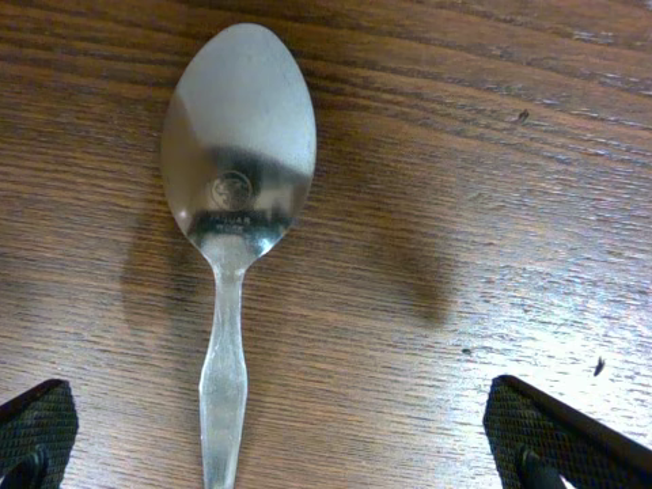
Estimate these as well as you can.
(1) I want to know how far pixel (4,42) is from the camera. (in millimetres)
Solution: ~78mm.
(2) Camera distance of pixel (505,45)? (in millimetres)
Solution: ~84mm.
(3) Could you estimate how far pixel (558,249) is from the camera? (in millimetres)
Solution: ~102mm.
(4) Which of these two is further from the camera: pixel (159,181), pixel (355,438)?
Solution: Pixel (355,438).
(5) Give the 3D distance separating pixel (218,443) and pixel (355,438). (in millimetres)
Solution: ~38mm.
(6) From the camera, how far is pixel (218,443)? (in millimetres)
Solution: ~108mm.
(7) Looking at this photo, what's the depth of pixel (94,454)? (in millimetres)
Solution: ~123mm.
